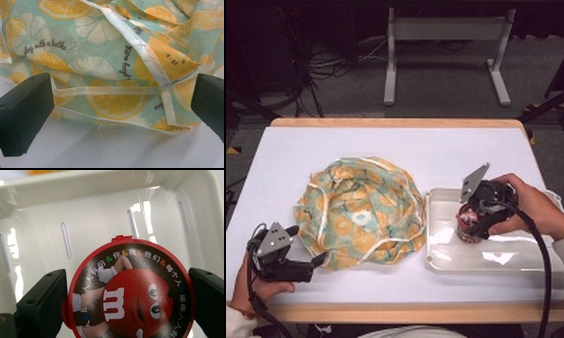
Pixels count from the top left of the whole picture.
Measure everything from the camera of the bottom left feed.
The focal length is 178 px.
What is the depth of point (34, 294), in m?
0.07
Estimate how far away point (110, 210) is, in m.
0.17
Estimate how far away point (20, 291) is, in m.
0.16
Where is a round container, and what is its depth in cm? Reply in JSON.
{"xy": [129, 301], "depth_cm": 8.2}
